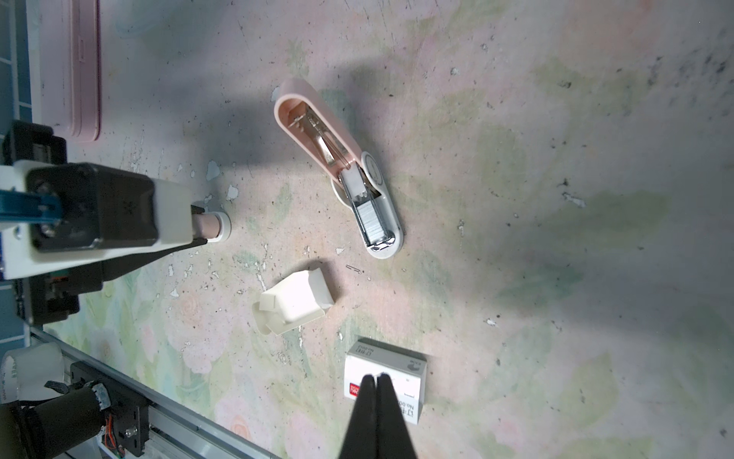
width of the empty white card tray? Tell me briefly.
Around 3.8 cm, I'd say.
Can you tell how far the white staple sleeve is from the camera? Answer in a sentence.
The depth is 16.9 cm.
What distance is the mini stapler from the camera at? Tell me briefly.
About 17.2 cm.
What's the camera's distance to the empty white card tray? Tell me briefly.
Somewhere near 21.6 cm.
